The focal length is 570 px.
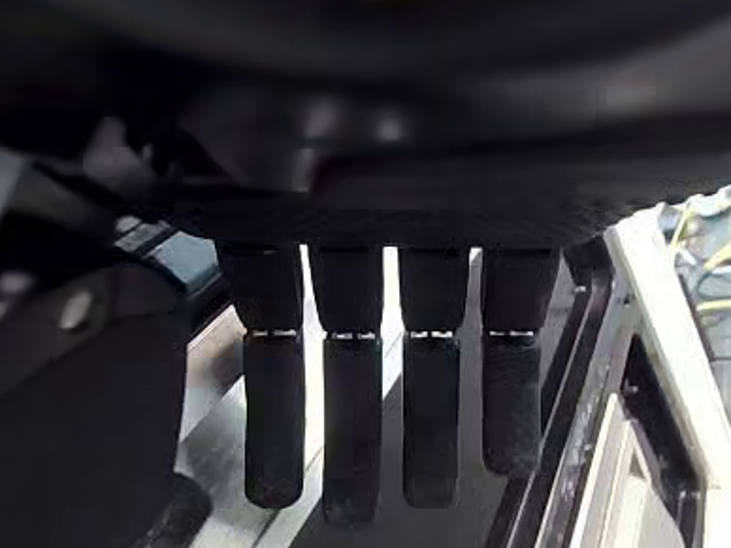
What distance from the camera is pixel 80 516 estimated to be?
0.080 metres

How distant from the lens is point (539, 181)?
6.1 centimetres

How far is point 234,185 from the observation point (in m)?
0.064

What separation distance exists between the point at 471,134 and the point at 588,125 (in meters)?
0.011

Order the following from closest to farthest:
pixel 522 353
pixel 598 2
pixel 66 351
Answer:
1. pixel 598 2
2. pixel 66 351
3. pixel 522 353

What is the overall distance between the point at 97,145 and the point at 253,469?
0.261 ft

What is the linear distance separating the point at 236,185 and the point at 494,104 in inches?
1.13

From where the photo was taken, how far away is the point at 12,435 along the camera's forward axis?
66 mm

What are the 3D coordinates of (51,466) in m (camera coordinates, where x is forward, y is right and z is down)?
(0.073, -0.039, 0.024)

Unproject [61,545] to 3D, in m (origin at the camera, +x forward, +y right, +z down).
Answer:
(0.082, -0.043, 0.039)

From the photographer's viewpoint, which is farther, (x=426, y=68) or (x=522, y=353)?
(x=522, y=353)

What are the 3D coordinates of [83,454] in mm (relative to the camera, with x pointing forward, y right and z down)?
(77, -37, 24)

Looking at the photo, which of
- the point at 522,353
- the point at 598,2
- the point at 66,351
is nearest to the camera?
the point at 598,2

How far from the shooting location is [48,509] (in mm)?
75

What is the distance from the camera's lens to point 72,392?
0.072 meters

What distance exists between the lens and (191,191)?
0.222 ft

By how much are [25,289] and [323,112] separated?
0.126ft

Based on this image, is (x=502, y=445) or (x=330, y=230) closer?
(x=330, y=230)

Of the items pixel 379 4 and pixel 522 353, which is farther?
pixel 522 353

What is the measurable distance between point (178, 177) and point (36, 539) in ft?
0.177

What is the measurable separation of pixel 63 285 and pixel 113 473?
0.098 feet

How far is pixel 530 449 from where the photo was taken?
12.9 centimetres

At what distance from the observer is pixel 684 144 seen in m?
0.055
